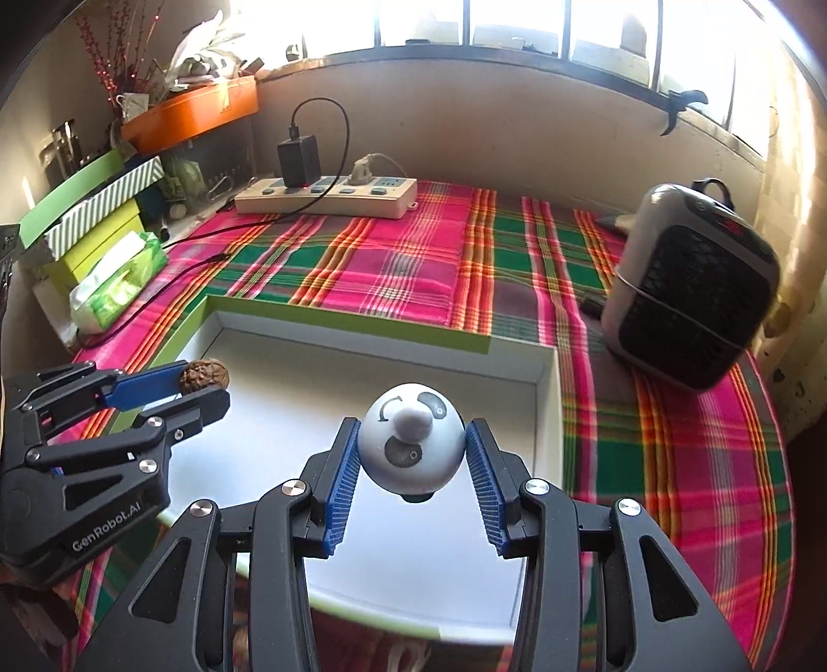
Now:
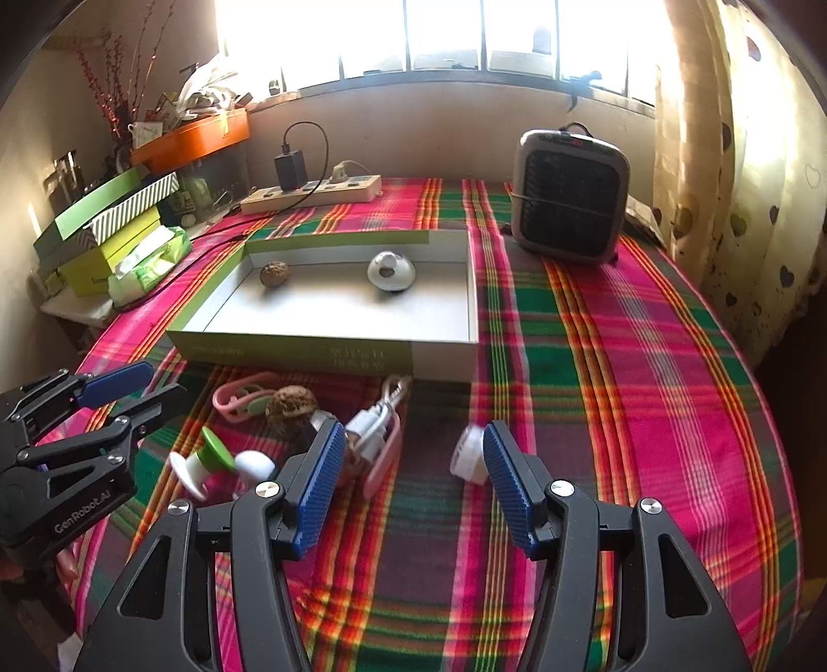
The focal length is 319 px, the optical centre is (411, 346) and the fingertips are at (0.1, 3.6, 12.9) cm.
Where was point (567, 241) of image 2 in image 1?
[675, 363]
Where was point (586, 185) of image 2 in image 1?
[724, 295]
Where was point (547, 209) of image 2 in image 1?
[663, 314]
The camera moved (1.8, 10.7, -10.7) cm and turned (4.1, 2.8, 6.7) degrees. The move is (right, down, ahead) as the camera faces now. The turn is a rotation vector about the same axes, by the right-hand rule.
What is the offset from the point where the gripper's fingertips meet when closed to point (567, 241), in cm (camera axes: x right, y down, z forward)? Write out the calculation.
Match in image 1: (675, 363)
Lens distortion: too large to triangulate
Depth ~ 27.7 cm
Right of the camera ~ 15.6 cm
Down from the camera ~ -10.5 cm
From the fingertips = (right, down, depth) - fingertips = (15.6, -10.5, 27.7) - (0.1, 3.6, 12.9) = (15.5, -14.1, 14.8) cm
If I closed now, would that point be between the fingertips? no
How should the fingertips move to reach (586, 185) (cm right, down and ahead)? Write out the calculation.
Match in image 1: (724, 295)
Lens distortion: too large to triangulate
Depth ~ 23.5 cm
Right of the camera ~ 16.2 cm
Down from the camera ~ -15.0 cm
From the fingertips = (right, down, depth) - fingertips = (16.2, -15.0, 23.5) - (0.1, 3.6, 12.9) = (16.1, -18.6, 10.6) cm
If I closed now, would that point be between the fingertips? no
